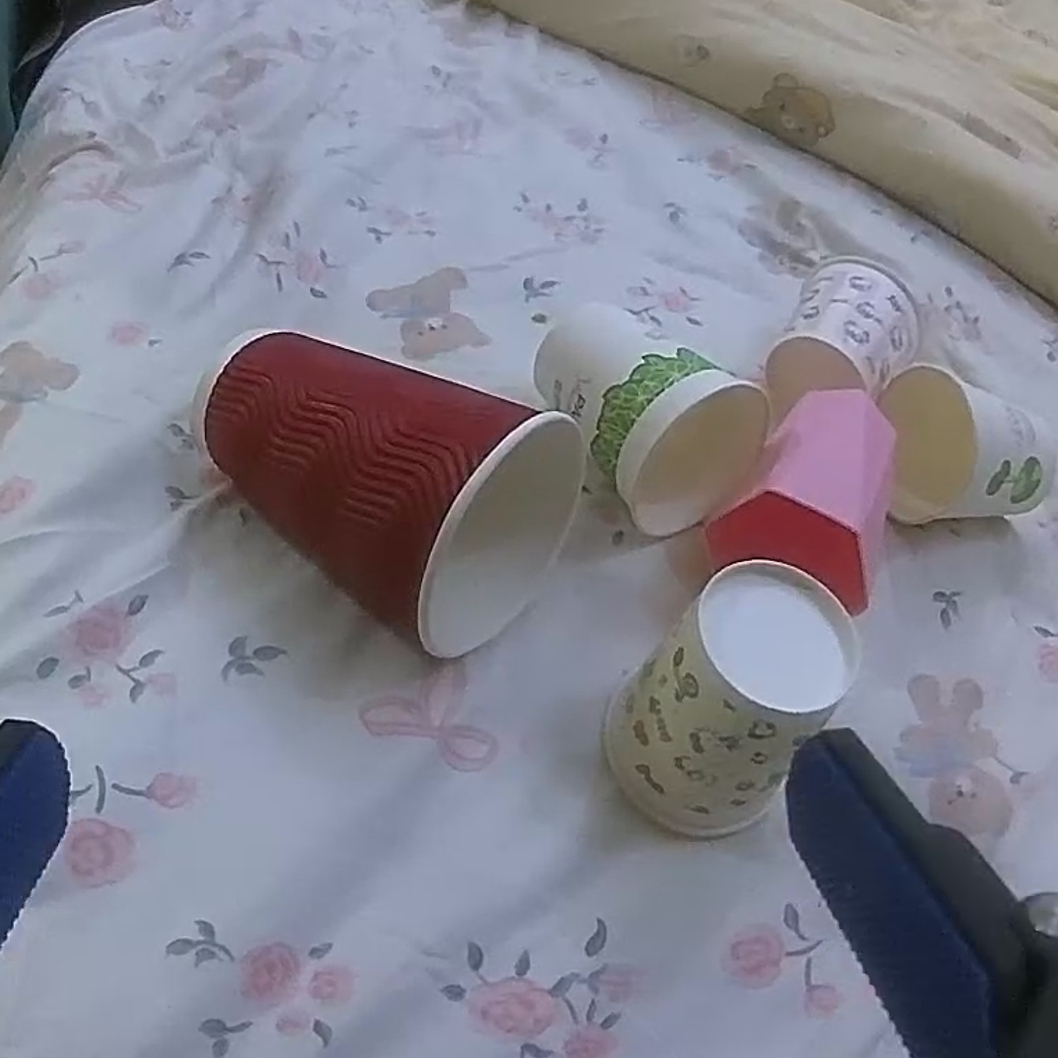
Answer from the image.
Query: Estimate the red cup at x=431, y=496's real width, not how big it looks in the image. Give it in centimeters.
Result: 7.9 centimeters.
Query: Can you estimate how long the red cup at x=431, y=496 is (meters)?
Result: 0.137 meters.
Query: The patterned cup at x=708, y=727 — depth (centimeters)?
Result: 22.7 centimeters.
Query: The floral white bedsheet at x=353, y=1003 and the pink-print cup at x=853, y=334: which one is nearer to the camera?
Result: The floral white bedsheet.
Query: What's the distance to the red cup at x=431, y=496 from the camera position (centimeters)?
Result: 24.5 centimeters.
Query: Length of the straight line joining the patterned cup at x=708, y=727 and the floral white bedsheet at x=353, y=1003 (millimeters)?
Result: 128 millimeters.
